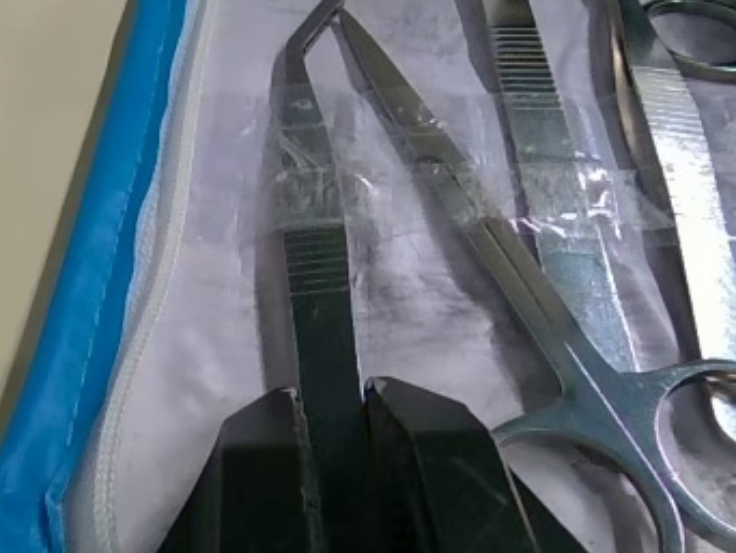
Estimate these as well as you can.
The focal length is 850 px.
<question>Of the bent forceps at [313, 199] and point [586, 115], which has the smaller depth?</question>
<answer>the bent forceps at [313, 199]</answer>
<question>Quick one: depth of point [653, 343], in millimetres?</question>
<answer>118 mm</answer>
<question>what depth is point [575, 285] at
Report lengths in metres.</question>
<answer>0.123 m</answer>
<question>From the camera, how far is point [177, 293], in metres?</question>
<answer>0.116 m</answer>
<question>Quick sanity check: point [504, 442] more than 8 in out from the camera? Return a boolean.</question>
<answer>false</answer>
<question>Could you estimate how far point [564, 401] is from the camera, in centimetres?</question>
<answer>10.9 cm</answer>
